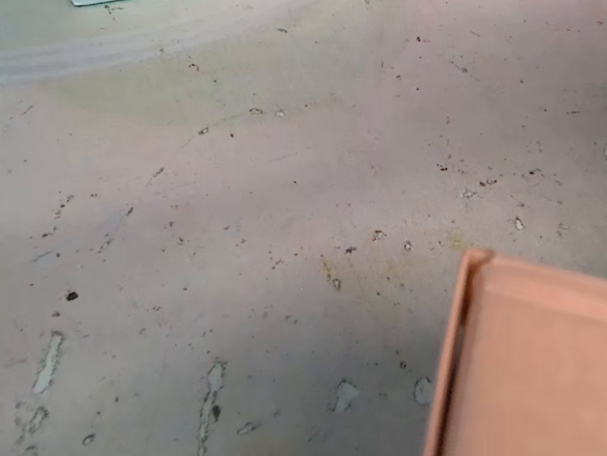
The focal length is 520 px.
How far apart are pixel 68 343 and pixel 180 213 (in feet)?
0.161

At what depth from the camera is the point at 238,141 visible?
208 mm

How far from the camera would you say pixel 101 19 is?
24.6 cm

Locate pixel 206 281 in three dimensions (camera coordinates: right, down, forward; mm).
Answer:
(-28, 16, 177)

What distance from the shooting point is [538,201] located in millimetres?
189

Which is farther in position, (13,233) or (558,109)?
(558,109)

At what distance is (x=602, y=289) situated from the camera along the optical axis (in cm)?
5.8

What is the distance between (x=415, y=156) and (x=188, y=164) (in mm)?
84

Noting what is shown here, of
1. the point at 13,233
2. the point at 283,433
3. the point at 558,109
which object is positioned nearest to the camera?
the point at 283,433

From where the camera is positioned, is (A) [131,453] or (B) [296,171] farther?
(B) [296,171]

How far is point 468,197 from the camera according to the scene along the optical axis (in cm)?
19.1

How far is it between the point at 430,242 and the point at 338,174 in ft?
0.141

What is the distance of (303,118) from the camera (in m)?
0.214

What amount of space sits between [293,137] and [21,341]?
0.105 meters

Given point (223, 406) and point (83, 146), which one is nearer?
point (223, 406)

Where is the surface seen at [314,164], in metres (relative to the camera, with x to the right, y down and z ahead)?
(0.006, -0.022, 0.201)

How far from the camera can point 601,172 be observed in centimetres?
19.6

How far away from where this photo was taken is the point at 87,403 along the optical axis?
0.522ft

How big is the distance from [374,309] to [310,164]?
0.060m

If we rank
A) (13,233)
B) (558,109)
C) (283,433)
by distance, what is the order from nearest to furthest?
(283,433) → (13,233) → (558,109)

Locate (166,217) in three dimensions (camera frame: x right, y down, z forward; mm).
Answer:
(-43, -3, 191)

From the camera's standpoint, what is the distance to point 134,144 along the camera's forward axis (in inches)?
8.20

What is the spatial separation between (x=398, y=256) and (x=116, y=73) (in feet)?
0.440
